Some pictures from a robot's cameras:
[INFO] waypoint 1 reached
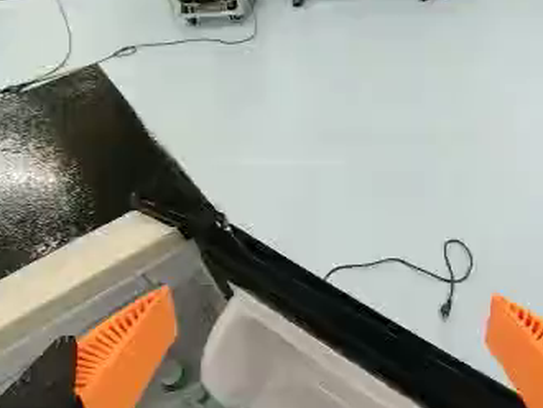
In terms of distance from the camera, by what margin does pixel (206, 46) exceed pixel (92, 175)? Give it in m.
2.17 m
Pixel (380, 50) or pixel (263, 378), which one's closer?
pixel (263, 378)
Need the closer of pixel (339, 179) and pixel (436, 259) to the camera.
pixel (436, 259)
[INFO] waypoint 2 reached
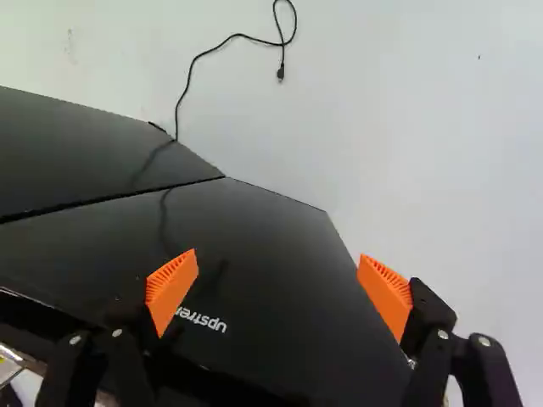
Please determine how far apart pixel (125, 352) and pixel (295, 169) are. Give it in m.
0.83 m
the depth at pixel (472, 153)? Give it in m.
0.80 m
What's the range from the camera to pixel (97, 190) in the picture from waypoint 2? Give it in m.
0.32 m
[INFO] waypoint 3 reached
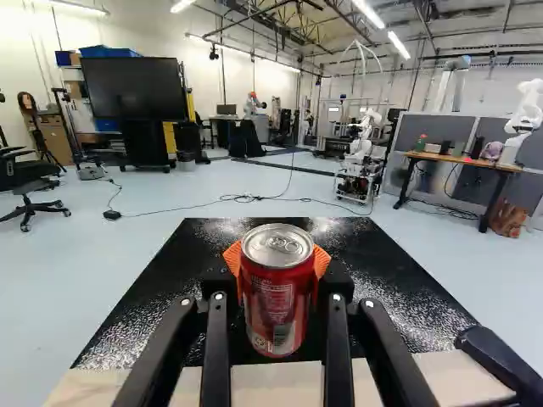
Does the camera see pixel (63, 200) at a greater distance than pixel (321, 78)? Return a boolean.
false
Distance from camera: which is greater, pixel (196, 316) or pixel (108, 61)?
pixel (108, 61)
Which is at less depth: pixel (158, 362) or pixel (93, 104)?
pixel (158, 362)
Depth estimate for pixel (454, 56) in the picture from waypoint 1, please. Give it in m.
1.99 m
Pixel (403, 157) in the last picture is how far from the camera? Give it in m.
2.98 m
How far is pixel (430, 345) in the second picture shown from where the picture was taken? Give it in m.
0.10 m
